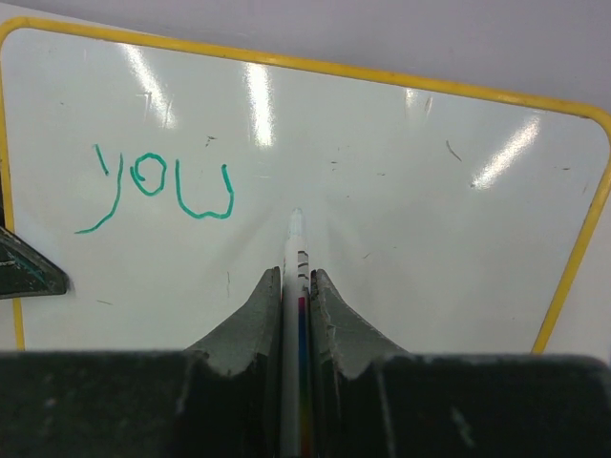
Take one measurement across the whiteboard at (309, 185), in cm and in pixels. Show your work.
True size ≈ 35.1 cm
Edge pixels: (4, 183), (608, 187)
Apparent size = √((608 − 4)² + (187 − 183)²) = 604 px
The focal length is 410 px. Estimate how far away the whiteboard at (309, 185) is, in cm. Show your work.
Depth = focal length × true size ÷ apparent size = 410 × 35.1 ÷ 604 = 23.8 cm
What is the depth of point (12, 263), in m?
0.265
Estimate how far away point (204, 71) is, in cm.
22.2
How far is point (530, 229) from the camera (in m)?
0.221
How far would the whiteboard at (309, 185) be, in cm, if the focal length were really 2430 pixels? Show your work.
Depth = focal length × true size ÷ apparent size = 2430 × 35.1 ÷ 604 = 141.2 cm
